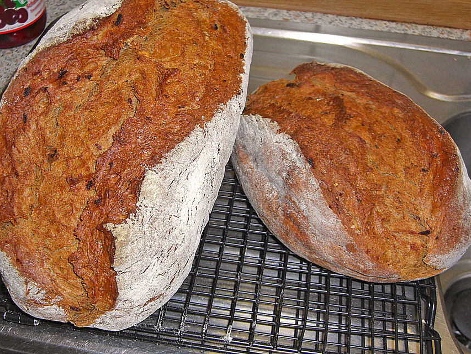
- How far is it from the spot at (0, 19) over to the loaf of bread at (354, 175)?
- ~426 mm
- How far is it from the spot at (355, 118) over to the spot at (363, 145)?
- ~28 mm
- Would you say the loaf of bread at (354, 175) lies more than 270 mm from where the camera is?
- yes
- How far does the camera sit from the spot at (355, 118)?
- ~501 mm
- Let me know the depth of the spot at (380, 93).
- ~525 mm
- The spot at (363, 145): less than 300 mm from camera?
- no
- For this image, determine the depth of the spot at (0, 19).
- ~626 mm
